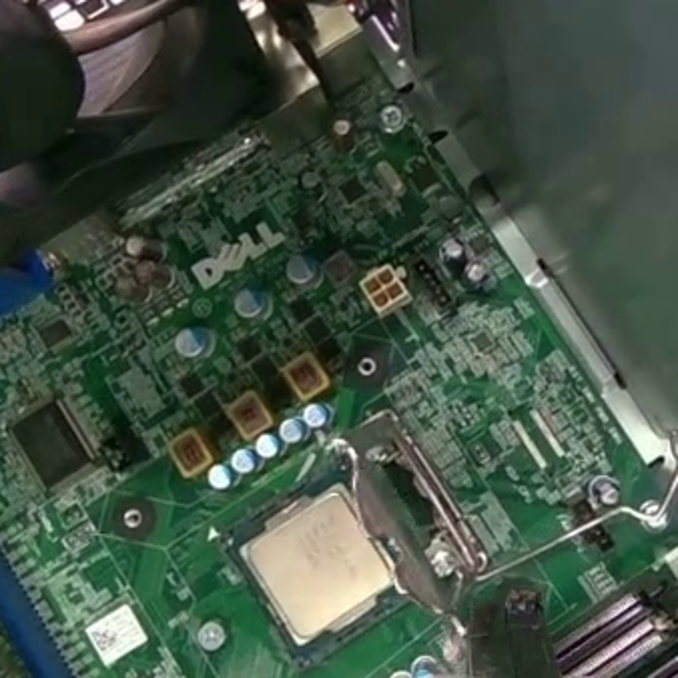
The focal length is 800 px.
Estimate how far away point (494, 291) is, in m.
0.223
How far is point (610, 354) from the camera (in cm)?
22.3
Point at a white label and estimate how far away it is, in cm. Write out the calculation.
Pixel: (119, 634)
Edges: (95, 648), (137, 622)
Span in the image = √((137 − 95)² + (648 − 622)²) = 49 px
True span ≈ 1.3 cm
Distance = focal length × true span ÷ span in the image = 800 × 1.3 ÷ 49 = 21.2 cm
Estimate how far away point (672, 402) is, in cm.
19.0
